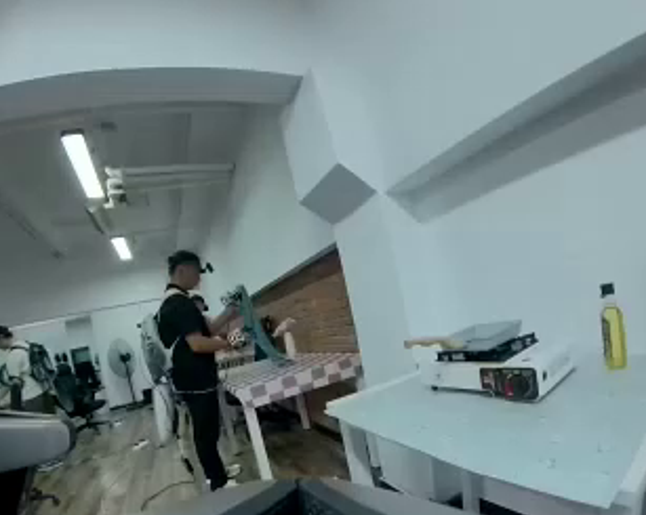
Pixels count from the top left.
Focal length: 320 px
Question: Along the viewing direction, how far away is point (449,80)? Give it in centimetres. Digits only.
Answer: 96.4

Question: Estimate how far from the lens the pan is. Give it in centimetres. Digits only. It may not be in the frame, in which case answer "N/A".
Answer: 68.3

